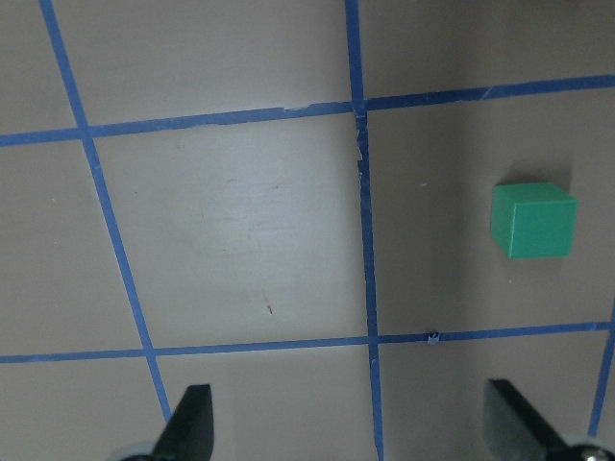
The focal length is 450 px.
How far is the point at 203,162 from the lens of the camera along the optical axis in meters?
0.40

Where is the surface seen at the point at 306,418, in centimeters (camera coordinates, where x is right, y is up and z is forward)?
(-0.5, -21.3, 51.0)

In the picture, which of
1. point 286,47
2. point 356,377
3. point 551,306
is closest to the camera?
point 286,47

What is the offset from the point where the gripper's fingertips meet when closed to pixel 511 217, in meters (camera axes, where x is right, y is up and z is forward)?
(0.148, 0.069, 0.194)

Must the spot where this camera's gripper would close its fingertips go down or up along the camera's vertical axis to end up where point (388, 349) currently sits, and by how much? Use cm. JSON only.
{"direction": "down", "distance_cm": 6.5}

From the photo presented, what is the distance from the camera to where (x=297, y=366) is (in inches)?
18.92

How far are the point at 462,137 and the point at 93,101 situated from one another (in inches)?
12.36

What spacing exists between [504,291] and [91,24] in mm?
433

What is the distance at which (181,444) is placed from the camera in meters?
0.11

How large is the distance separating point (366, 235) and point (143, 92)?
231mm

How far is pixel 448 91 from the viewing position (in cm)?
36.3

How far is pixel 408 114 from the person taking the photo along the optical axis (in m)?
0.37

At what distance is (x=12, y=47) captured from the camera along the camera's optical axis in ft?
1.19

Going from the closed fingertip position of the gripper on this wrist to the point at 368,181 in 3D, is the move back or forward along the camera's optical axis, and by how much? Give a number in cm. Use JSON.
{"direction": "forward", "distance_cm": 23.5}

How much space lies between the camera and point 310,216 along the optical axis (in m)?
0.41

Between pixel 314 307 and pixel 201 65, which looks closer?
pixel 201 65

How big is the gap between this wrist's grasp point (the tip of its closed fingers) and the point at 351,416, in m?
0.38

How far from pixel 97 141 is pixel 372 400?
383 millimetres

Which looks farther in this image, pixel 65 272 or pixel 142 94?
pixel 65 272

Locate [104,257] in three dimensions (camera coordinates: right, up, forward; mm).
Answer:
(-202, -25, 438)

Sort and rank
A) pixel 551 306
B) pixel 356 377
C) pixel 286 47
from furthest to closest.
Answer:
pixel 356 377 → pixel 551 306 → pixel 286 47

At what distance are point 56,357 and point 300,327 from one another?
10.81 inches

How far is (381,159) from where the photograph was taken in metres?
0.39

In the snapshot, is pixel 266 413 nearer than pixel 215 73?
No

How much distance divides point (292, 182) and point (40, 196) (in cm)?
23.6

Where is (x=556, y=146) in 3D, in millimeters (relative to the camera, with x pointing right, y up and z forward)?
(208, 73, 376)

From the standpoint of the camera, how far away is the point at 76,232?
428mm
